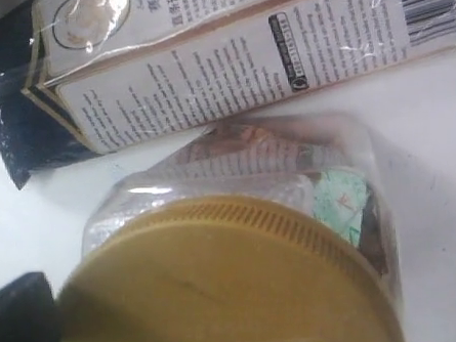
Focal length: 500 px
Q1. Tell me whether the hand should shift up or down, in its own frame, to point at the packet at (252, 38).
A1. Up.

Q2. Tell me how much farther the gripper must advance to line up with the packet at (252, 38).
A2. 0.139 m.

